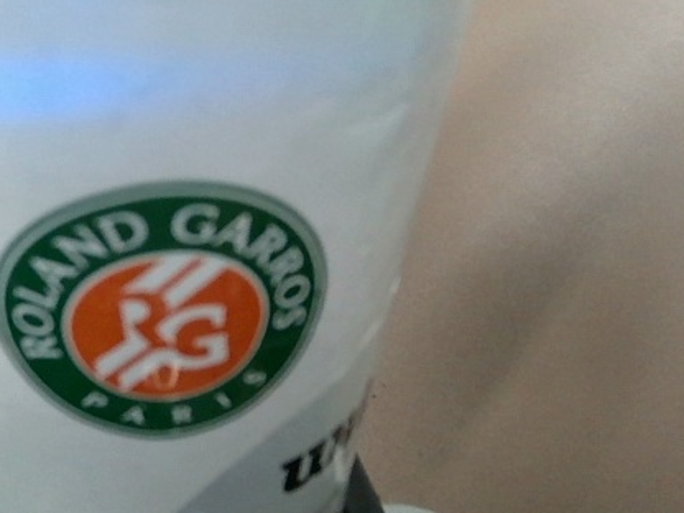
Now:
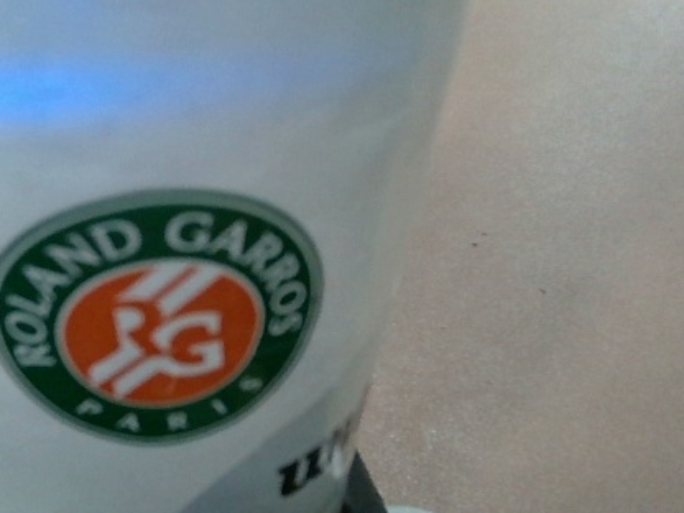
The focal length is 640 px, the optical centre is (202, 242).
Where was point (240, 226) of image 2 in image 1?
moved
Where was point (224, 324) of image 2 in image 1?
moved
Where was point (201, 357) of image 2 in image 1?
moved
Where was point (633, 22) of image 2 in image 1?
[573, 159]
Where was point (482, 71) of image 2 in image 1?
[423, 199]
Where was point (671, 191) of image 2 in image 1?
[554, 360]
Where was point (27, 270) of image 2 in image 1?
moved
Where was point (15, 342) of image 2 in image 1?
moved
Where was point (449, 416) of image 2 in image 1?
out of view
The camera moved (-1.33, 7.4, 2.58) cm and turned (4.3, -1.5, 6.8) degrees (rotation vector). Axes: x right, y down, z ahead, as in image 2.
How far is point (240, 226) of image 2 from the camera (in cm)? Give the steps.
Same point in image 1: it moved, so can't triangulate
Depth by eye: about 6.1 cm
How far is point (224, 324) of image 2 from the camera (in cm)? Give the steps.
Same point in image 1: it moved, so can't triangulate
Depth by eye: about 6.8 cm
